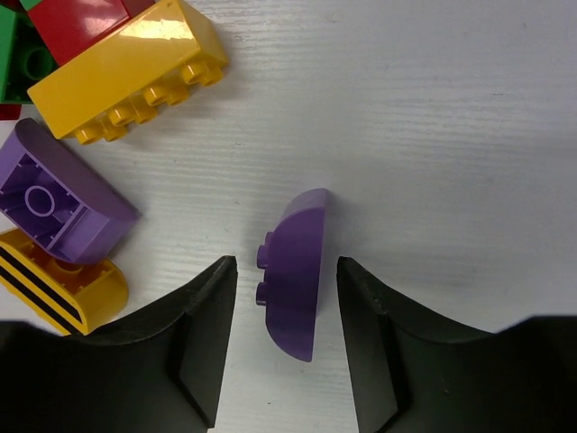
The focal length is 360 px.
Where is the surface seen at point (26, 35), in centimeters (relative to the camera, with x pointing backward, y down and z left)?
(-12.3, -6.3, 9.1)

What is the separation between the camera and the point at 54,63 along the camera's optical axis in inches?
5.42

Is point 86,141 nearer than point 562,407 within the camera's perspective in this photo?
No

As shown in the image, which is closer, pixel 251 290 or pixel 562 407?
pixel 562 407

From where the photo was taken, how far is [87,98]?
0.396 feet

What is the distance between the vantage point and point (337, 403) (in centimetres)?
17.9

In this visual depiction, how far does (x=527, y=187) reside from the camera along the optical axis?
139 mm

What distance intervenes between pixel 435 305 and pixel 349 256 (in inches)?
1.75

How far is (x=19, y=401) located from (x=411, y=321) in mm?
71

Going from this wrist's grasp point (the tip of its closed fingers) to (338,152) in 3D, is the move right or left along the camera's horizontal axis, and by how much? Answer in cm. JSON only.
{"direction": "right", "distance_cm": 2.2}

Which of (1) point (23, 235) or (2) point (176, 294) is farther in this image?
(1) point (23, 235)

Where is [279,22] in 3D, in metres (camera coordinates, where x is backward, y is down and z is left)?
(-0.134, -0.073, 0.002)

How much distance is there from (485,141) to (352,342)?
9.2 cm

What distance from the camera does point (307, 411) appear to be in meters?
0.183

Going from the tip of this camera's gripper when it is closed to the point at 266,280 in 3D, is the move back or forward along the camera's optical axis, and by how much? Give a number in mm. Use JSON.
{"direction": "back", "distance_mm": 22}

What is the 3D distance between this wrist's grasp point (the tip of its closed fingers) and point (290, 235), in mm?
30

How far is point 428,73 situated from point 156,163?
117 mm

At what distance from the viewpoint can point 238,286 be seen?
0.168 meters

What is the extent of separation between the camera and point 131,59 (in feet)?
0.378

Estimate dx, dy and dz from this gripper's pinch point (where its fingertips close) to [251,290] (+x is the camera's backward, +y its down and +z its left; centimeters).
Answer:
(-1.8, 1.4, 1.6)

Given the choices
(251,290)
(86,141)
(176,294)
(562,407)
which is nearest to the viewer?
(562,407)

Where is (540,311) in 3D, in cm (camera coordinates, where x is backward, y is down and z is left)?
(-15.2, 4.2, -11.1)

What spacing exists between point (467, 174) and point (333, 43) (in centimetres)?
7.3

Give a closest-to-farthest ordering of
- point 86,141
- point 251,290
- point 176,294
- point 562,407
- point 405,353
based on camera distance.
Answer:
point 562,407
point 405,353
point 176,294
point 86,141
point 251,290

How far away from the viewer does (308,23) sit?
0.133 m

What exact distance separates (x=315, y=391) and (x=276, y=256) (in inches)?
3.72

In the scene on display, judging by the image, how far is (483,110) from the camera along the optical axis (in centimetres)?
13.3
